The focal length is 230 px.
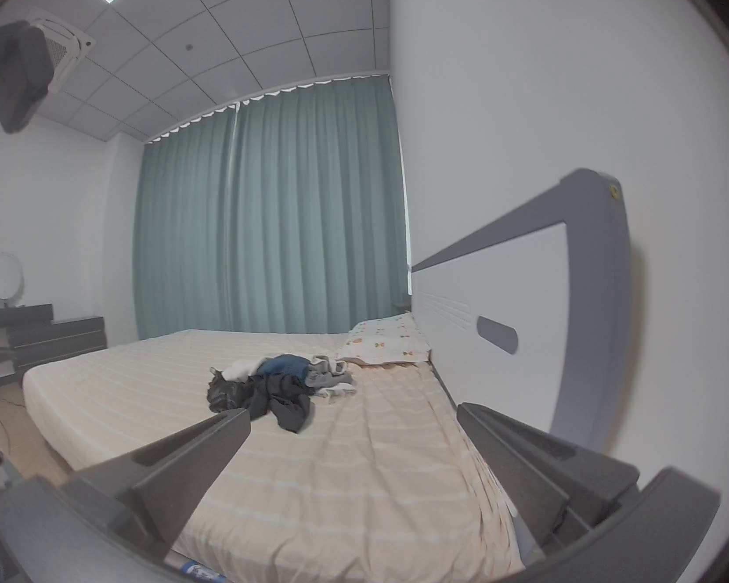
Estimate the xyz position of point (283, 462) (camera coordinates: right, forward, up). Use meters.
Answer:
(-0.162, 0.380, -0.354)

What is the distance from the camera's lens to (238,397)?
588mm

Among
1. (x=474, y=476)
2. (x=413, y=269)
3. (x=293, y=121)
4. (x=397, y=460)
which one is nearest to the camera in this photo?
(x=474, y=476)

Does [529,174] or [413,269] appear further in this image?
[413,269]

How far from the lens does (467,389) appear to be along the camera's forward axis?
479 millimetres

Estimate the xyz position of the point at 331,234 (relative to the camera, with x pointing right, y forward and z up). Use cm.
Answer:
(-28.0, 193.1, 49.4)

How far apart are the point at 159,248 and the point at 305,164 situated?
78.52 inches

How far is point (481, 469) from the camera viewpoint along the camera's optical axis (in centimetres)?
32.5

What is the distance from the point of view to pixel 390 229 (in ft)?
6.288

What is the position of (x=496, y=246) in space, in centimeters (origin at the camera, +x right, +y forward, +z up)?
(22.3, 35.2, 7.5)

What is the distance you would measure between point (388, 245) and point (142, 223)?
3.070 metres

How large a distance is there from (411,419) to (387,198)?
5.817 feet

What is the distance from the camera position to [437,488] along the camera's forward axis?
1.023 ft

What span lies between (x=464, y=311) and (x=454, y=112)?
0.490 meters

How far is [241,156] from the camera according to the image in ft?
6.349

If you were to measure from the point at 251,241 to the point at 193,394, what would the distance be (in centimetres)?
165.0

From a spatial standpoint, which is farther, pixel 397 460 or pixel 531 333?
pixel 397 460

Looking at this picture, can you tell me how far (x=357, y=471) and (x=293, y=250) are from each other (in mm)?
1853

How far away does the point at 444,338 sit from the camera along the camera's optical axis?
70.3 centimetres

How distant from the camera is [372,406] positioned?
623 millimetres

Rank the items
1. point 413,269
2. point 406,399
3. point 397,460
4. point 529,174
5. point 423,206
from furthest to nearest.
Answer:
point 413,269, point 423,206, point 406,399, point 397,460, point 529,174

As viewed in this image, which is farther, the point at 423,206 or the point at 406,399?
the point at 423,206

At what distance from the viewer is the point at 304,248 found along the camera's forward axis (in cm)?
194.9
